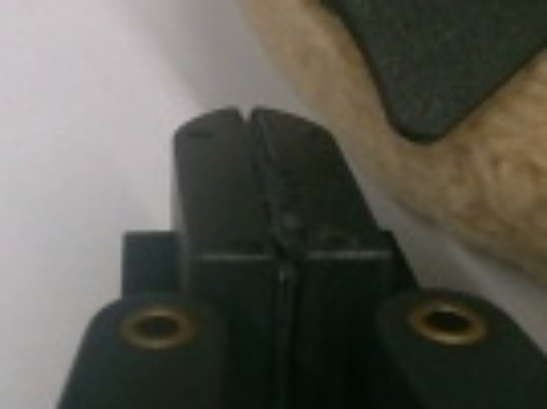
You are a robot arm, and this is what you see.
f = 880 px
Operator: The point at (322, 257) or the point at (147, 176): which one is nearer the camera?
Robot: The point at (322, 257).
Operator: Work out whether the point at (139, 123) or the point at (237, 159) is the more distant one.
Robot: The point at (139, 123).
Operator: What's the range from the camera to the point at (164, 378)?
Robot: 6.6 cm.
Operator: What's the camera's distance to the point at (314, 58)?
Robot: 11.3 cm.
